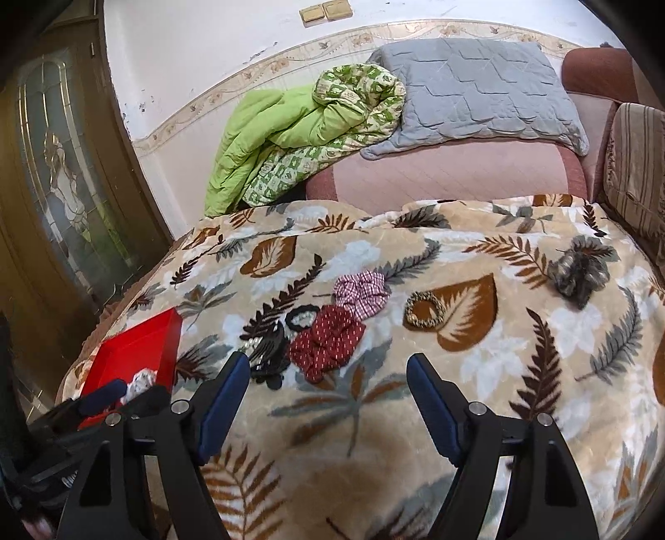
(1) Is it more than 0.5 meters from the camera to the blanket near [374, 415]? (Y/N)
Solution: N
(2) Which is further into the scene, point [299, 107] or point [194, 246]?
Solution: Point [194, 246]
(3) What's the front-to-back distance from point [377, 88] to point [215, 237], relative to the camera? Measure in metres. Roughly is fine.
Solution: 0.25 meters
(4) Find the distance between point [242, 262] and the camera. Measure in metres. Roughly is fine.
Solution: 0.57 meters
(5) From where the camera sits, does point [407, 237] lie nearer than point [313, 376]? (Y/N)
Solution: N
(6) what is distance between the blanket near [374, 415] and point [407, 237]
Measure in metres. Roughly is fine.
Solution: 0.35 meters
